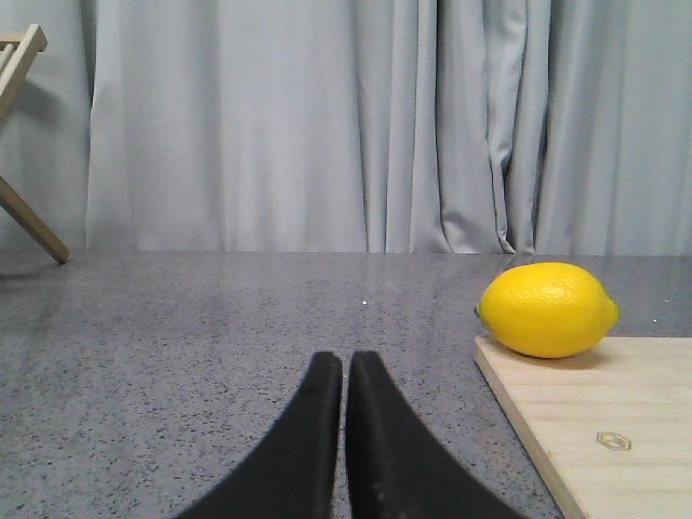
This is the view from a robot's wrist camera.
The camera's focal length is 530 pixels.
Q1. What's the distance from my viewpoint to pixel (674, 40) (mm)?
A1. 713 mm

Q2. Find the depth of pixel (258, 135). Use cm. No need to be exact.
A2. 72 cm

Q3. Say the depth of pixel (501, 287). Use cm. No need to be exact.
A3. 38 cm

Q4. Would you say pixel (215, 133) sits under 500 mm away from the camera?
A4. No

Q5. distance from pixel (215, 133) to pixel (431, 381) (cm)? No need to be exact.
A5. 47 cm

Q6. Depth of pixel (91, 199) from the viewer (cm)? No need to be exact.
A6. 69 cm

